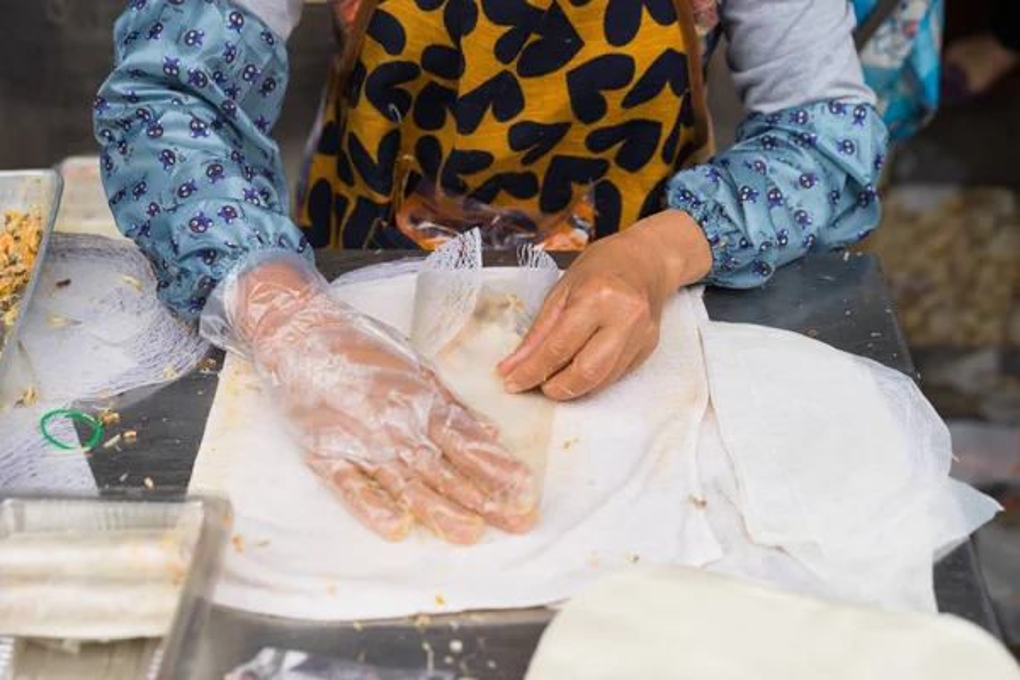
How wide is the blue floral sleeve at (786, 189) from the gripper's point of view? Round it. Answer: Around 13 centimetres across.
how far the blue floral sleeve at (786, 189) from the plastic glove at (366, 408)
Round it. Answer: Around 33 centimetres, point to point.
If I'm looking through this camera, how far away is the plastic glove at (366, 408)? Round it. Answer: Depth: 90 centimetres.
